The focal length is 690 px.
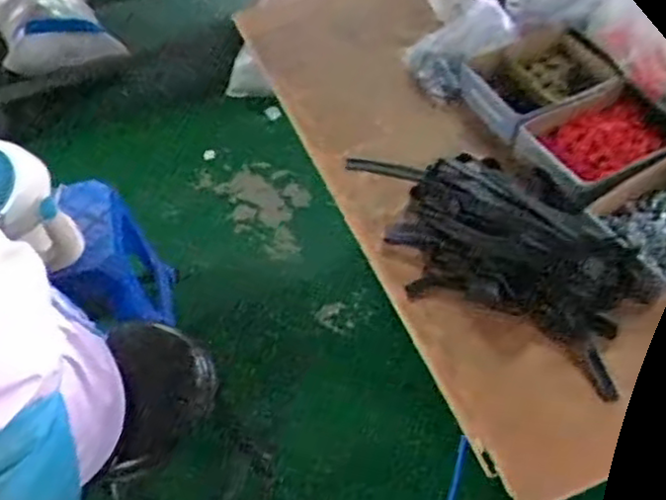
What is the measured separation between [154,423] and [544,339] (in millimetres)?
701

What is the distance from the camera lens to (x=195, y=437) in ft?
4.20

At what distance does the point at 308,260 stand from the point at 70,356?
3.191ft

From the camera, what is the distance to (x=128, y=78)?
8.547 feet

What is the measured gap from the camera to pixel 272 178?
2.07m

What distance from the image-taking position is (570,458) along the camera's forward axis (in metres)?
0.83

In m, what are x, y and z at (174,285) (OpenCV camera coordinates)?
(-0.437, 0.097, 1.908)

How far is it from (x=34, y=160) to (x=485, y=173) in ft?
3.04

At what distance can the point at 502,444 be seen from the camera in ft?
2.80

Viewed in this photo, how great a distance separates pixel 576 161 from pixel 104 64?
2021mm

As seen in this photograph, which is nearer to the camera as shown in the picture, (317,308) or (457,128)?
(457,128)

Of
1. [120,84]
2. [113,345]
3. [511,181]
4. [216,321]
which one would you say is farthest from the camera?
[120,84]

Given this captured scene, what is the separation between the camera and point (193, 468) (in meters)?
1.30

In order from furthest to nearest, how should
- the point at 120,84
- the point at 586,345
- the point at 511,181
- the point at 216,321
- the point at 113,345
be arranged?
the point at 120,84 → the point at 216,321 → the point at 113,345 → the point at 511,181 → the point at 586,345

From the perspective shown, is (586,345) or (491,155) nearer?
(586,345)

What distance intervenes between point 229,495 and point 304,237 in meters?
0.83

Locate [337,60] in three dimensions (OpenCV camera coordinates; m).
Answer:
(0.009, -0.375, 1.370)

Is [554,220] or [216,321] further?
[216,321]

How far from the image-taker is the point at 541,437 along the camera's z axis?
849mm

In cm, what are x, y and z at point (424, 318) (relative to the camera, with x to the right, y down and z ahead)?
(13.1, 9.8, 99.2)

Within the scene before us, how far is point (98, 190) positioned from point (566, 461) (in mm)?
1220

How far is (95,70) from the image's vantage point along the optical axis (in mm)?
2590

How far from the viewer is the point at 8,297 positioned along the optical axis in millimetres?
969
